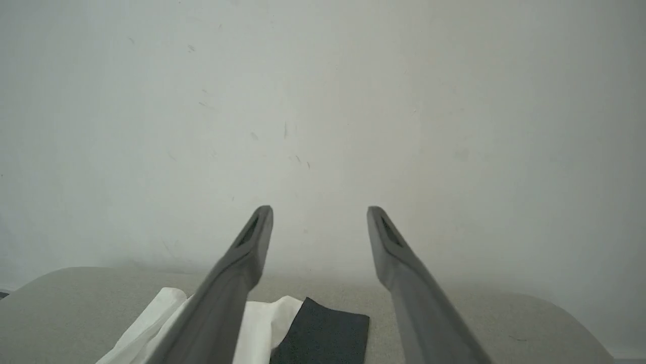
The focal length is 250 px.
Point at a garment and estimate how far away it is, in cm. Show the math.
Position in the image: (313, 328)
Opposite edges: (288, 330), (368, 330)
Span in the image = 368 - 288 = 80 px
True span ≈ 10.9 cm
Distance from the camera = focal length · true span / span in the image = 250 · 10.9 / 80 = 34.1 cm
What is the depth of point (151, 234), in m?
0.632
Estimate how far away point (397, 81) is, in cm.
37.0
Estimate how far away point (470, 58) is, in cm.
34.1
